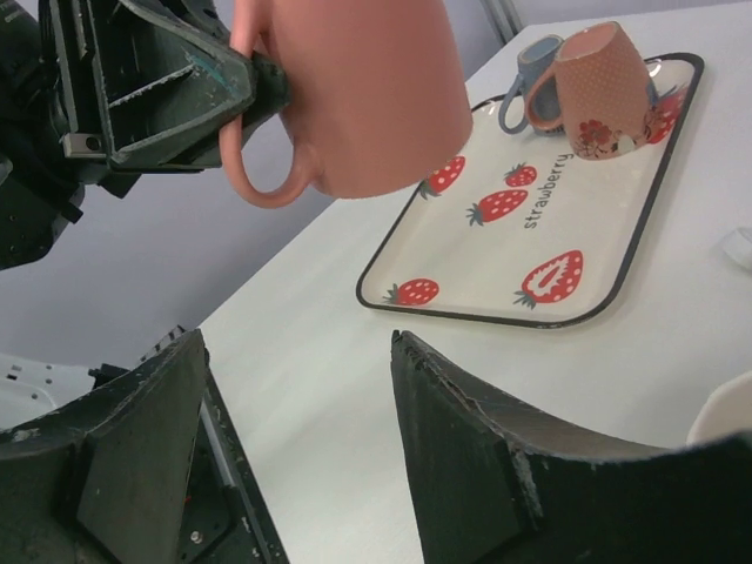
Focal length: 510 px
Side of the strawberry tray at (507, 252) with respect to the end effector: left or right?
right
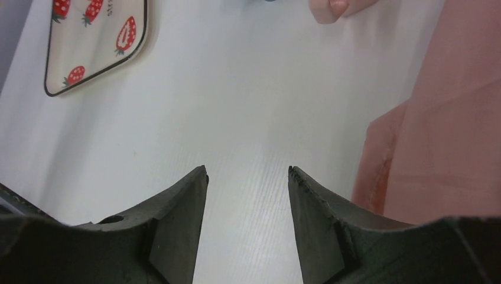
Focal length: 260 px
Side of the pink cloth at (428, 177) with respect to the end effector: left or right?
right
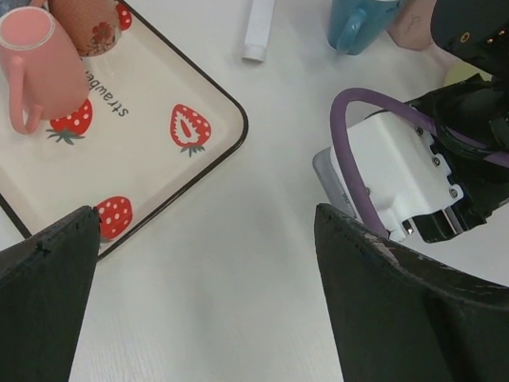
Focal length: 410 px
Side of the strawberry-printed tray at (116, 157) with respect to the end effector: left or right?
left
